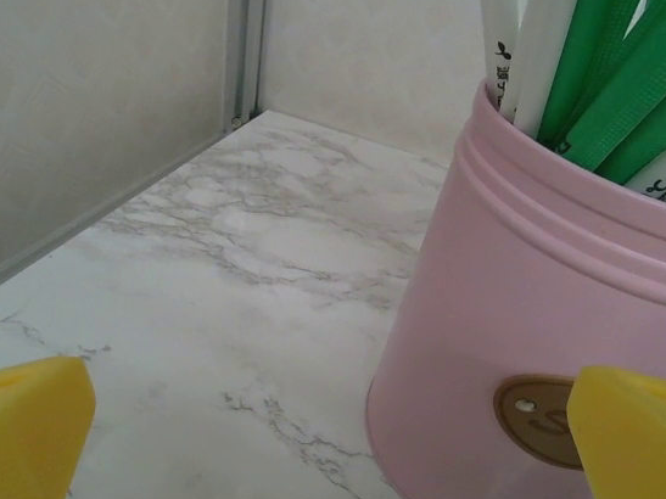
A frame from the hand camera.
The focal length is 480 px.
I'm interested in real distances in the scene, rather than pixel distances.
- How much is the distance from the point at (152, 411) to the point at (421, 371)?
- That's roughly 4.8 inches.
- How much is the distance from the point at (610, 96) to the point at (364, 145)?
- That's roughly 15.2 inches.
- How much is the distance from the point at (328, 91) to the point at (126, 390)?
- That's roughly 15.3 inches.
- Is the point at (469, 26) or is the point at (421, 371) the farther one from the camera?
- Farther: the point at (469, 26)
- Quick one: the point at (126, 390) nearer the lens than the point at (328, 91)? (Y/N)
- Y
